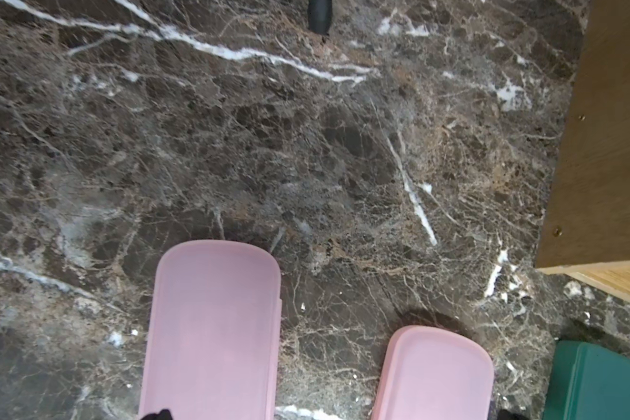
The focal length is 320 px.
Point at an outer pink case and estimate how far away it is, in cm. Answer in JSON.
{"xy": [216, 306], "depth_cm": 19.2}
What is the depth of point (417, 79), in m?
0.259
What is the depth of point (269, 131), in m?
0.231
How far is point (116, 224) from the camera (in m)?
0.205
